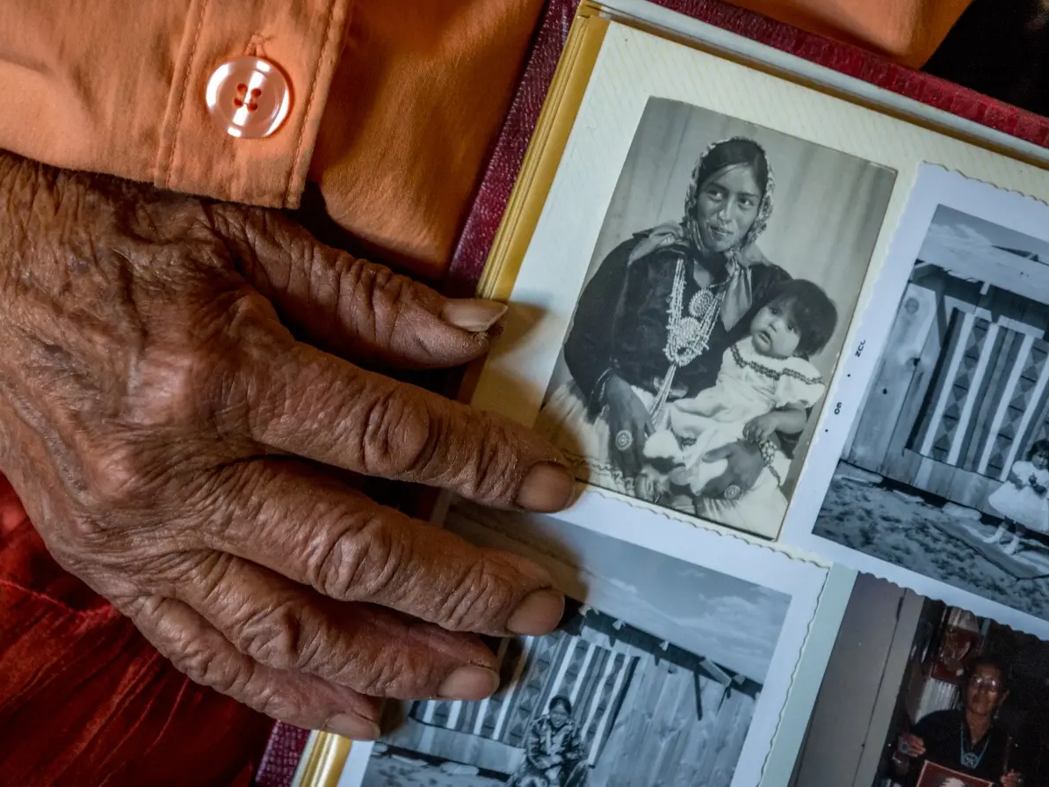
Query: 3.2 cm: is the snapshot photo at (713,316) wider than that? Return a boolean.
Result: true
Query: Can you estimate how long the snapshot photo at (713,316) is (cm)? A rough figure will do. Digits only.
Result: 9
